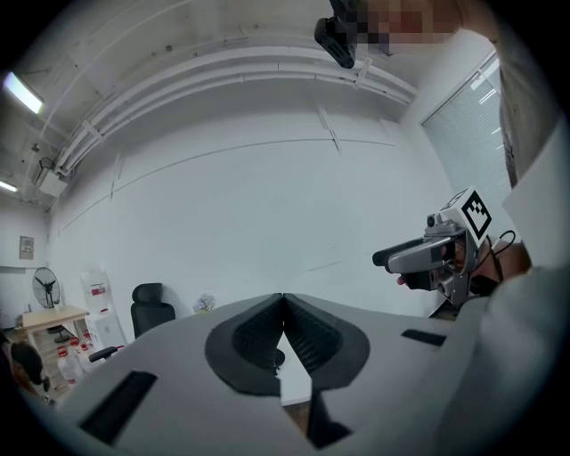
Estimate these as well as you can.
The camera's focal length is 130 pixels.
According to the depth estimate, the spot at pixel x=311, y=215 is 36.8 in from the camera.
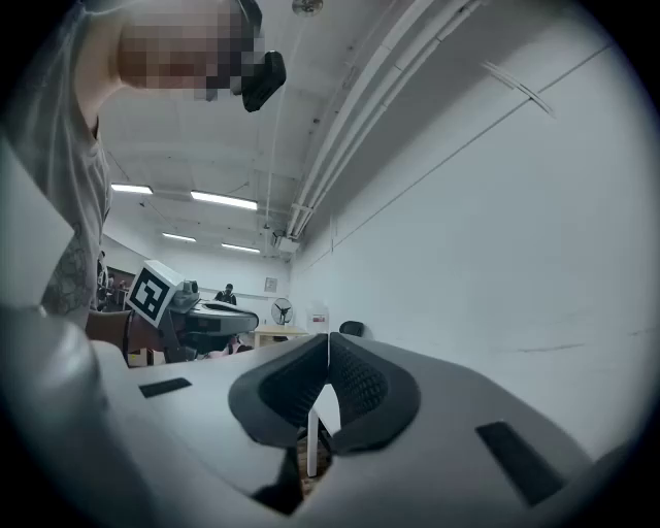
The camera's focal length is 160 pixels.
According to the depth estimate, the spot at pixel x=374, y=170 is 57.9 in from the camera.
